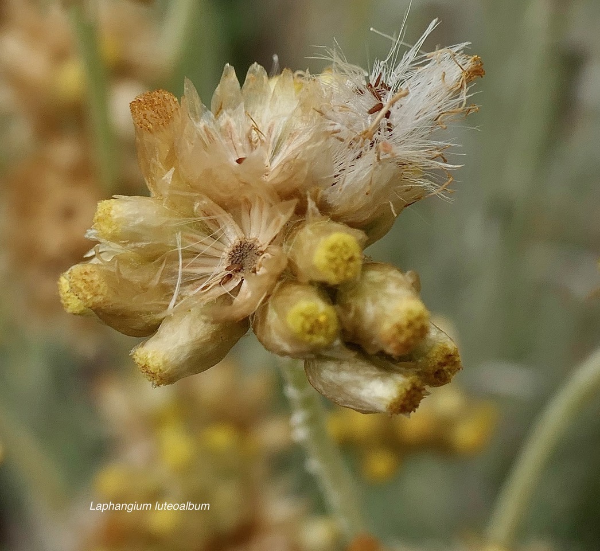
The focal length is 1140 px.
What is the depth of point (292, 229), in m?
0.036
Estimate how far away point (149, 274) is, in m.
0.037
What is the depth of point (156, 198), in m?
0.037
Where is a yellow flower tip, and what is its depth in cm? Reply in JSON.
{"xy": [313, 323], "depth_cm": 3.4}
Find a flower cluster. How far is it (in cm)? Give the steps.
Position in the image: (284, 225)
Edge pixels: (116, 327), (482, 73)
Apparent size = √((482 - 116)² + (327 - 73)²) = 446 px
Physical size ≈ 1.4 cm
Depth = focal length · physical size / apparent size = 1140 · 1.4 / 446 = 3.6 cm
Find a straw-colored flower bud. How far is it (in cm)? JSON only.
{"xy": [365, 385], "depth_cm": 3.5}
